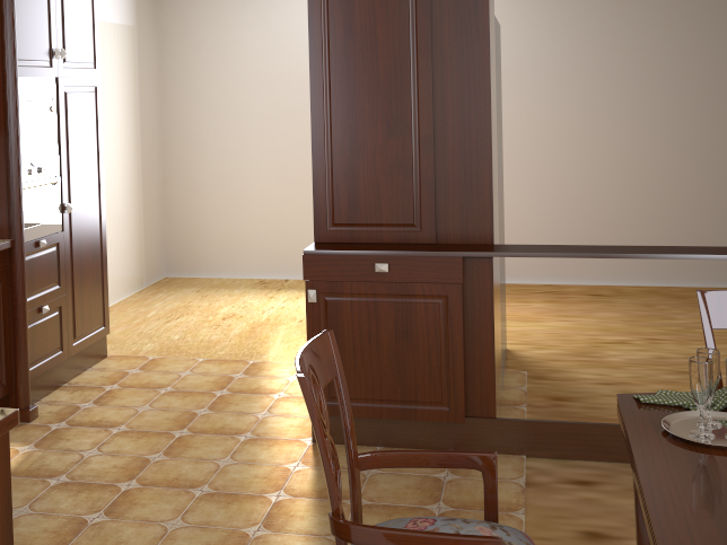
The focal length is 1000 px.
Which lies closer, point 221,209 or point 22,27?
point 22,27

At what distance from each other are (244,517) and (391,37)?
188 cm

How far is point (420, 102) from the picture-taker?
13.0ft

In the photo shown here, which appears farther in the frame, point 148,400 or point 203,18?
point 203,18

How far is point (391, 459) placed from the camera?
6.99 feet

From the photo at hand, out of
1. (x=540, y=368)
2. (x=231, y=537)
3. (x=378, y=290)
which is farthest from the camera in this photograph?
(x=540, y=368)

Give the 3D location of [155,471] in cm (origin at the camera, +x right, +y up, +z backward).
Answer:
(-79, -75, -389)

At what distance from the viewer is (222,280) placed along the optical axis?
7.67 metres

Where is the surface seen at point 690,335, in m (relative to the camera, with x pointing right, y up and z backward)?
(1.83, -0.34, -5.88)

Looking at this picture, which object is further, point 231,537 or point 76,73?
point 76,73

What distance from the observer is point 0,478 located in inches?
77.0

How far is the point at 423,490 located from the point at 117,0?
14.7ft

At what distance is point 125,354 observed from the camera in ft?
18.3

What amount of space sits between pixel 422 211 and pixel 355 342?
1.92 feet

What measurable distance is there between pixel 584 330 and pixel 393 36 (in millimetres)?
2698

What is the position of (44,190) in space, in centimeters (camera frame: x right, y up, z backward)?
(-152, 38, -466)

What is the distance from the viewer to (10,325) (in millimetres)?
4393

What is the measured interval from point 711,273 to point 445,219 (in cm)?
377

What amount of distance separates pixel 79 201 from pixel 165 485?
1.85 m

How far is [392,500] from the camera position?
363 cm

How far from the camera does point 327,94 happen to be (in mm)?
4031

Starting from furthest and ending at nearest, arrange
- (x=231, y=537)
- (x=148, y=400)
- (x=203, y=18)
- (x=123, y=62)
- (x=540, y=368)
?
(x=203, y=18) > (x=123, y=62) > (x=540, y=368) > (x=148, y=400) > (x=231, y=537)

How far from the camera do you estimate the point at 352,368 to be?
4.04 meters
